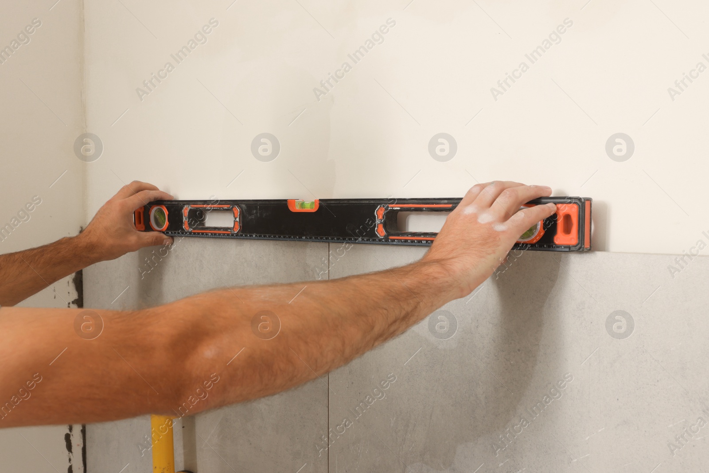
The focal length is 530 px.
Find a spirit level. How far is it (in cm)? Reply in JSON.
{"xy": [349, 222], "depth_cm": 71.2}
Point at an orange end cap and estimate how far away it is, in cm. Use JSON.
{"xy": [587, 225], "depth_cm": 56.0}
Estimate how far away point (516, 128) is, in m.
0.628
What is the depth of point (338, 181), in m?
0.763
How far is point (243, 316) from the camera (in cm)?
41.9
